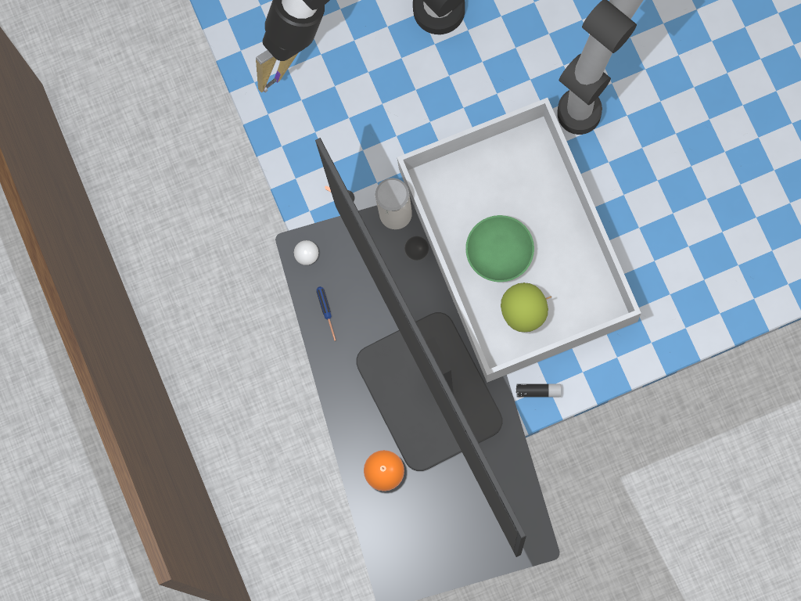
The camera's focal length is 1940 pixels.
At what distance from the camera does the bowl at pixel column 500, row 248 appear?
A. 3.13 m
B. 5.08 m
A.
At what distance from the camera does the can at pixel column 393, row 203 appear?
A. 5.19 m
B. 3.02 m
B.
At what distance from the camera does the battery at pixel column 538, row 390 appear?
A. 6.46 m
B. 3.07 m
B.
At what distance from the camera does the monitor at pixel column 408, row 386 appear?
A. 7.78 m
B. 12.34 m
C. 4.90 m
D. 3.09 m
D.
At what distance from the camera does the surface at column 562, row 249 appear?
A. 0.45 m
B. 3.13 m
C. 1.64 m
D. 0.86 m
B.
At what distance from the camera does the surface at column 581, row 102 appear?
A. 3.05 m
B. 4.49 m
A.
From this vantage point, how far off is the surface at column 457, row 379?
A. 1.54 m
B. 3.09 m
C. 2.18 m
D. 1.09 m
B.
